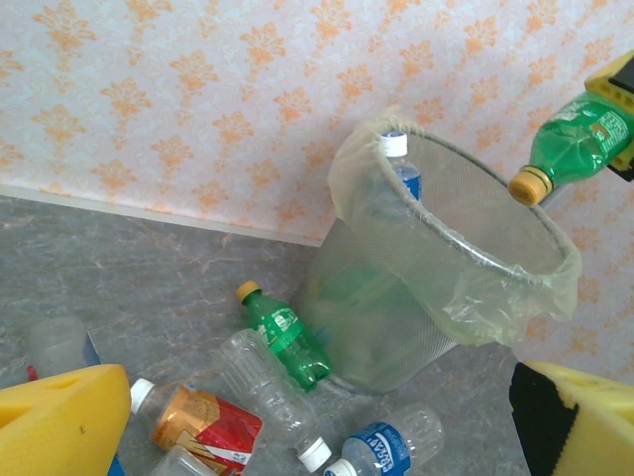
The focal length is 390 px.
If the green bottle at pixel column 273, row 319 drifted to the right in the image, would it gain clearance from the blue-capped bottle at pixel column 394, row 141?
No
If the gripper pulled the green bottle at pixel column 273, row 319 sideways toward itself, which way would the green bottle at pixel column 273, row 319 slide, right or left, from the camera's view?
Right
If the photo is rotated 90 degrees clockwise, which ends up farther left: the blue-capped bottle at pixel column 394, row 141 or the green bottle at pixel column 273, row 319?
The green bottle
